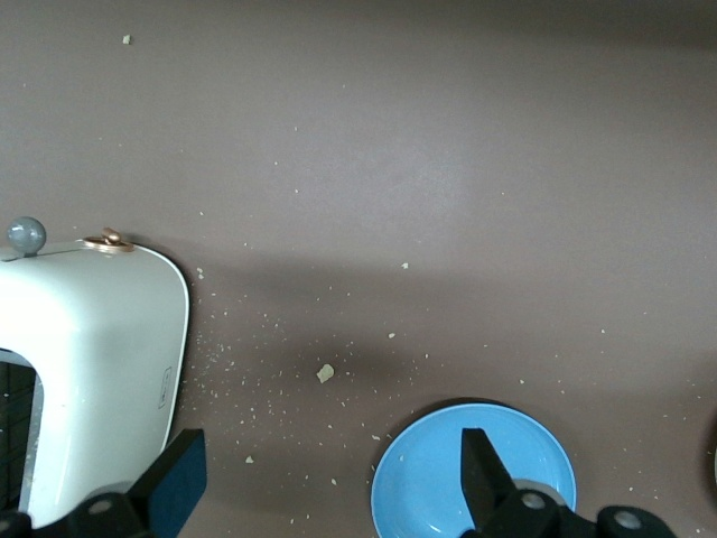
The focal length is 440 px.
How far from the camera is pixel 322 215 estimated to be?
41.1 centimetres

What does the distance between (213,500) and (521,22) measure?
1.813 feet

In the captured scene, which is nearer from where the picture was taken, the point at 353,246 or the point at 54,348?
the point at 54,348

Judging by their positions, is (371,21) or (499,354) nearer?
(371,21)

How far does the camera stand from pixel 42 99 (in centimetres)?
40.1

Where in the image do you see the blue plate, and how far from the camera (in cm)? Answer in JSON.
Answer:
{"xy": [449, 476], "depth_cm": 43.5}

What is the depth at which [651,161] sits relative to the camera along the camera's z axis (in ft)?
1.310

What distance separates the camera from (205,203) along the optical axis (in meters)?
0.411

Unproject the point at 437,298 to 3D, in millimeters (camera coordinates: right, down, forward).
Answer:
(72, 24, 418)

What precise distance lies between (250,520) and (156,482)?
0.395 meters

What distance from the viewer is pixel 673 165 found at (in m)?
0.399

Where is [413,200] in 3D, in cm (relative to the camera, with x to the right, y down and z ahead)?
(4.8, -6.9, 40.8)

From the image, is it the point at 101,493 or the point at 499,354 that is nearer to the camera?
the point at 101,493

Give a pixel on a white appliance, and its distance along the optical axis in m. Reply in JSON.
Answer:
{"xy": [90, 371], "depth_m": 0.275}

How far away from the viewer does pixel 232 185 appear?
40.8cm

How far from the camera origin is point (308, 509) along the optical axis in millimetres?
447

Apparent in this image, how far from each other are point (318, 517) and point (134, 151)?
0.407 meters

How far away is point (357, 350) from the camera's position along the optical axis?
426mm

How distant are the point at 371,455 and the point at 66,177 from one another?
1.319 feet
